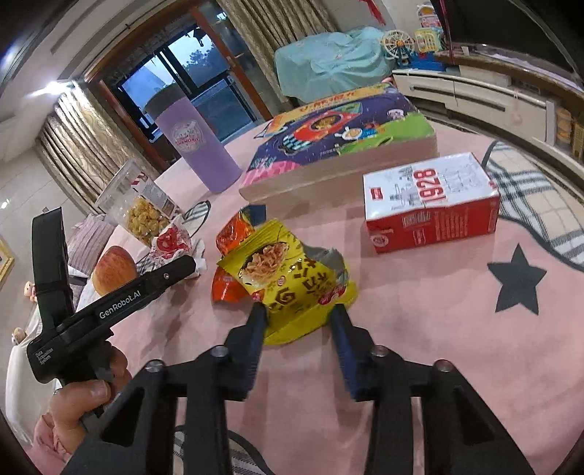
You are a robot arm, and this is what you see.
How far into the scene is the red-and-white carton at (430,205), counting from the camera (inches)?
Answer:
I'd say 4.1 inches.
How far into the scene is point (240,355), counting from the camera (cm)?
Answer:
It's about 7.8 centimeters away.
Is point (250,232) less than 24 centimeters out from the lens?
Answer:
Yes
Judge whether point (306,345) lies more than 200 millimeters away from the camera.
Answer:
No
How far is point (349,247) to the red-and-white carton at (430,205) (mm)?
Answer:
63 millimeters
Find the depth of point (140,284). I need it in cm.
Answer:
Approximately 12.3 centimeters.
